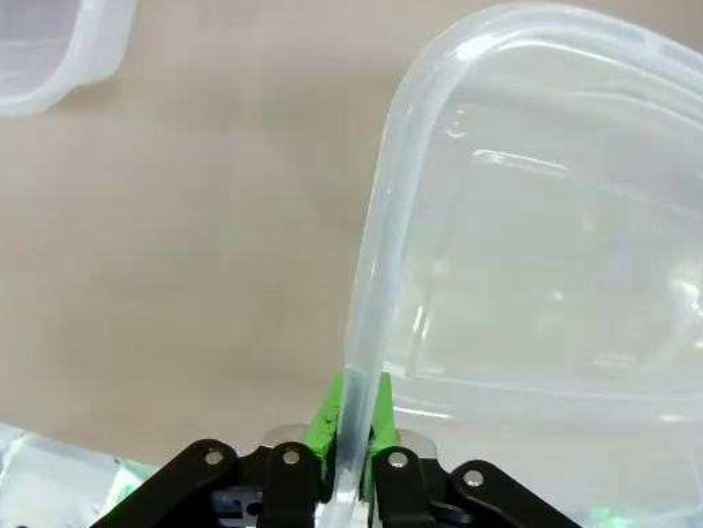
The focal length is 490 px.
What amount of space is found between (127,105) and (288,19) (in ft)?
0.382

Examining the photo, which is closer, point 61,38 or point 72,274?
point 61,38

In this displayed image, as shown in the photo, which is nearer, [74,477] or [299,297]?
[299,297]

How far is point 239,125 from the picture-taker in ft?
0.955

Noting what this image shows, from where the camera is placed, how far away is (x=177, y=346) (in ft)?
1.083

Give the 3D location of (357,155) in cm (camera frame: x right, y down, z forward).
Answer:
(0.4, -6.8, 30.1)

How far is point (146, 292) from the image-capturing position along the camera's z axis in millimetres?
317

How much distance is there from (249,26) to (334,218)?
134mm

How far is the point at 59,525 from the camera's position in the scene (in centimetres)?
37.7

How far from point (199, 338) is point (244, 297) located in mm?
46

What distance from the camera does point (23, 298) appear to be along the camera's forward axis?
0.311 m

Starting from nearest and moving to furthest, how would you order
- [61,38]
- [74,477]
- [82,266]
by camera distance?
[61,38] < [82,266] < [74,477]

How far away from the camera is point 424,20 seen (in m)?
0.279

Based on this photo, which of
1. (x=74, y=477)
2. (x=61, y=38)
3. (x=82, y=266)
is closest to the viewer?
(x=61, y=38)

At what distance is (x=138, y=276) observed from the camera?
1.029 feet

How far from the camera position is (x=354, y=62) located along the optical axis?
285 mm

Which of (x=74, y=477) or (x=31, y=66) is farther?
(x=74, y=477)

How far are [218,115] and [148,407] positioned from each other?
22.3cm

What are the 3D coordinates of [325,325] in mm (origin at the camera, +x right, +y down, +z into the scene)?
(-18, 42, 332)

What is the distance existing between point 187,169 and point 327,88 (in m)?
0.102

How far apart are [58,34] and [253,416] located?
311 mm

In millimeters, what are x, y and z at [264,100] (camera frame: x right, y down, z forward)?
(-53, -101, 288)

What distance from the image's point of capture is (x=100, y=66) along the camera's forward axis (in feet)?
0.891
